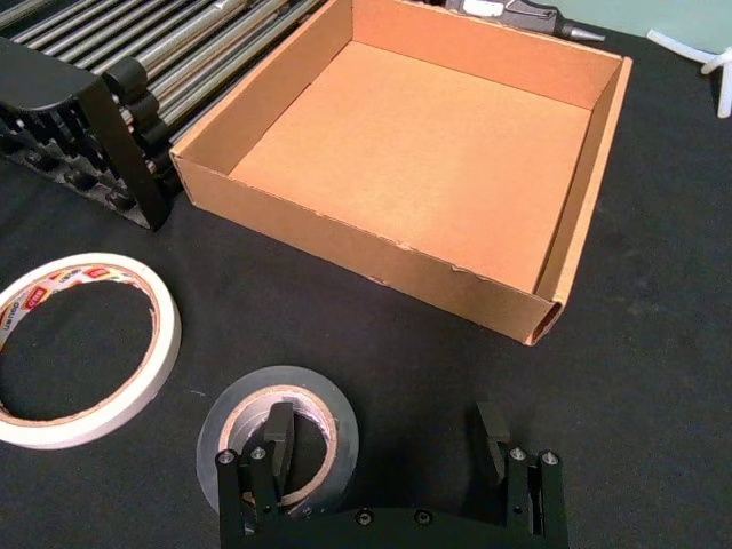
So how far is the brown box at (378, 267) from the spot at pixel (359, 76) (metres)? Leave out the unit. 0.179
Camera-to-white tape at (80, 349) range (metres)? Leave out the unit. 0.207
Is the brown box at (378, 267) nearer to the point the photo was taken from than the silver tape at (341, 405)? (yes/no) no
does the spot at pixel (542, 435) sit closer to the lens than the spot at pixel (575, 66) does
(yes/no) yes
